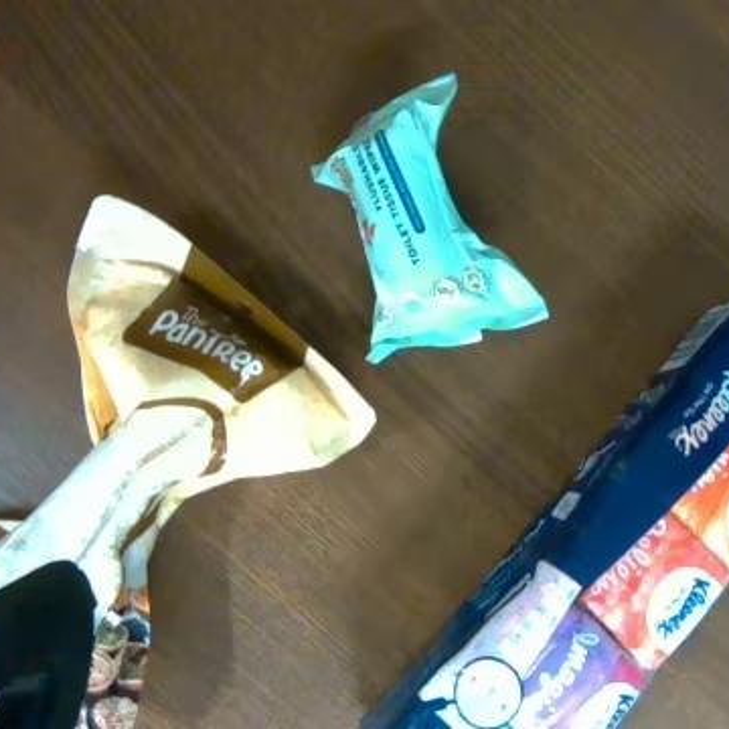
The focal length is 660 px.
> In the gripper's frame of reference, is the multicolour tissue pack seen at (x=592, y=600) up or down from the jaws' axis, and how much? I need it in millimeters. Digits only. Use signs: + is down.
131
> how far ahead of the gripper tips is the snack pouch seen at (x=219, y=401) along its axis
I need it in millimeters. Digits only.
166
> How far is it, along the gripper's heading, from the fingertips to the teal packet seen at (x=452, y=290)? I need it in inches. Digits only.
7.8
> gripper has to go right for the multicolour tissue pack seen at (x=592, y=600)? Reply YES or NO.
YES
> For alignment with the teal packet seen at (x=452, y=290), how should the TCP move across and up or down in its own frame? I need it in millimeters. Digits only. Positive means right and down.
-3, 24
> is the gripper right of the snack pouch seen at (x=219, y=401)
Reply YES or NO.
YES
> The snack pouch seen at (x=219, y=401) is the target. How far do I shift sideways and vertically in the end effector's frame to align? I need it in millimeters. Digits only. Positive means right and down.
-99, 60
